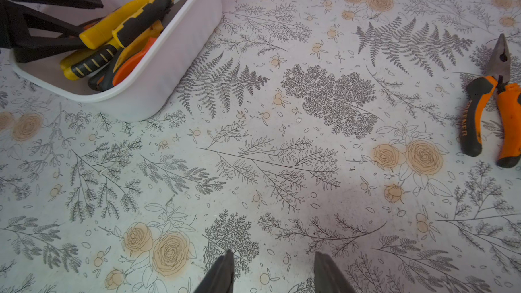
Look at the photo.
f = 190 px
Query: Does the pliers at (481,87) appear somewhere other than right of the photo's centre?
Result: No.
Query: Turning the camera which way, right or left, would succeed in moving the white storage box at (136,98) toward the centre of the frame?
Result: Left.
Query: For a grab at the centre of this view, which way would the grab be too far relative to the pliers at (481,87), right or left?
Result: Left.
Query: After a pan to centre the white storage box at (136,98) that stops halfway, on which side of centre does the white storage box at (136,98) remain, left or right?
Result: Left.
